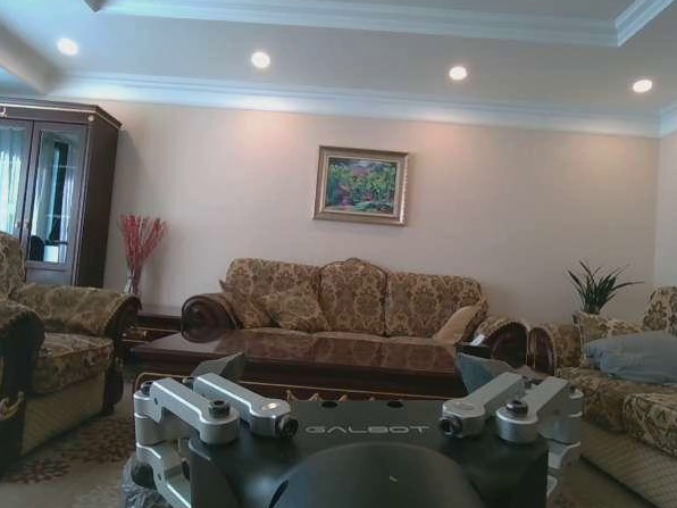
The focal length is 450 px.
Operator: At what distance from the camera does the spot at pixel [669, 421] appear?
Robot: roughly 1.66 m
Operator: I'm wondering how far the spot at pixel [453, 200] is from the potted plant at [595, 292].
Robot: roughly 1.35 m
Operator: camera to the spot at pixel [51, 92] longer than camera to the spot at pixel [577, 57]? Write 1 for yes and 0 for no.
Robot: 1
Operator: How far back from the lens is the potted plant at [595, 292]?
Robot: roughly 3.58 m
Operator: More than 6.4 m between the camera and the framed painting at [360, 185]? Write 1 for yes and 0 for no.
Robot: 0
Operator: How far is the spot at pixel [443, 126] from where the picture was taken?
Robot: roughly 3.98 m
Operator: Guess how far the spot at pixel [453, 200] is from the lens.
Robot: roughly 3.94 m
Operator: So how far is the framed painting at [360, 185] from the spot at pixel [443, 126]?
Robot: roughly 0.91 m
